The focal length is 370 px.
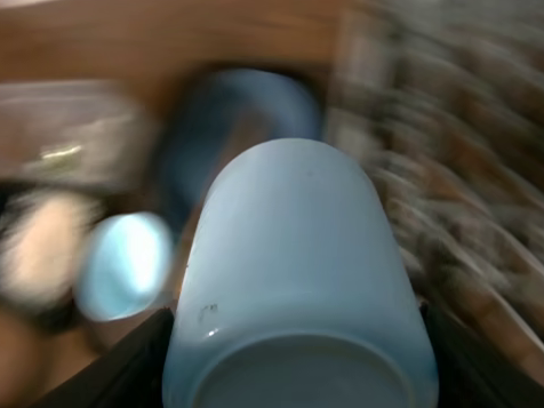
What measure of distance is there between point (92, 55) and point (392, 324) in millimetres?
758

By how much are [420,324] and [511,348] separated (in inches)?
10.57

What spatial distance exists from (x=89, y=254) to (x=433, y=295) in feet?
1.277

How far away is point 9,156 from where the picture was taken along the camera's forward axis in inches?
26.24

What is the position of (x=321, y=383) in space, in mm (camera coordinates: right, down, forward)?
(10, 34, 71)

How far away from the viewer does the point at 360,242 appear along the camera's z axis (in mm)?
84

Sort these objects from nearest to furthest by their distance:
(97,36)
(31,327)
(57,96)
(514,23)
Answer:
(514,23) < (31,327) < (57,96) < (97,36)

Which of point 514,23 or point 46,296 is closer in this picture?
point 514,23

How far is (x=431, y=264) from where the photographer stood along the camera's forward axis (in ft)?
1.033

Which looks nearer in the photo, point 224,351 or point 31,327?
point 224,351

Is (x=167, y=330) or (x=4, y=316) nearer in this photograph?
(x=167, y=330)

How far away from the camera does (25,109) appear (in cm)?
66.1

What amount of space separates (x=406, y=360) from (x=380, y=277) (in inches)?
0.67

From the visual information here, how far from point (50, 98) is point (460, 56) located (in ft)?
1.992

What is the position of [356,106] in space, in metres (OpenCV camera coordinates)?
(0.091, -0.105, 0.397)

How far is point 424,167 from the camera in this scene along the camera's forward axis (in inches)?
13.40

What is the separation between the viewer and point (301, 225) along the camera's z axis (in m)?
0.085

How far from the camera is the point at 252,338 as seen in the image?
6.8cm

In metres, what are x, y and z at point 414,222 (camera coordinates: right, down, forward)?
(0.129, 0.017, 0.329)

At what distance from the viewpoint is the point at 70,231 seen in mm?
558

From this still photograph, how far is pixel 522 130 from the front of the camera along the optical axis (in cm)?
30.9

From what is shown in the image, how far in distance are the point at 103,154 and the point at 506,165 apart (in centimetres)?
47.1

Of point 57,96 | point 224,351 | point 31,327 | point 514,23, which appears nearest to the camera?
point 224,351
